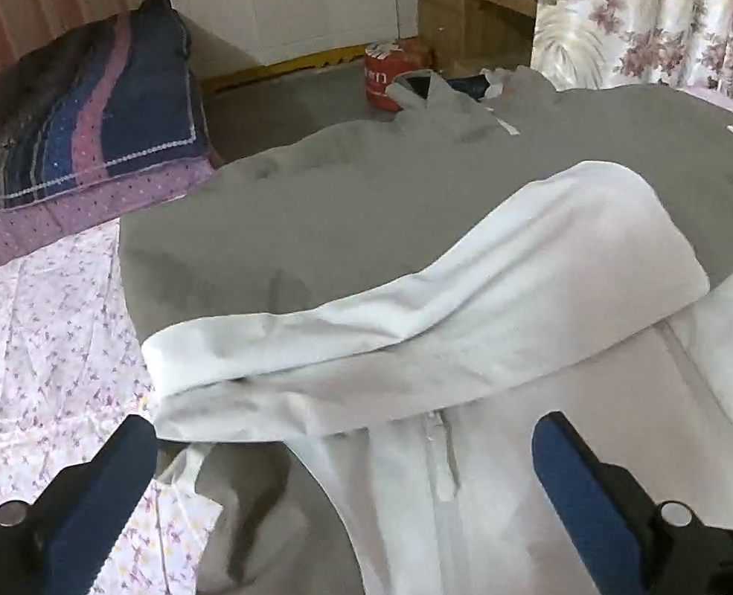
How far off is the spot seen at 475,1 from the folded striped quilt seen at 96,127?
roughly 54 inches
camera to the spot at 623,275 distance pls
roughly 8 inches
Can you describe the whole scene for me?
A pale garment with a zipper lies on top of a grey-green one, spread over a light floral-patterned sheet. A folded dark cloth with blue and pink stripes sits at the upper left, and a red container and a floral curtain-like fabric are visible in the background. Two dark gripper fingers reach in from the bottom corners.
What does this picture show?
It shows an open gripper over a pale zippered garment and a grey-green garment laid out on floral bedding.
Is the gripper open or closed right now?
The gripper is open, with its two fingers spread well apart.
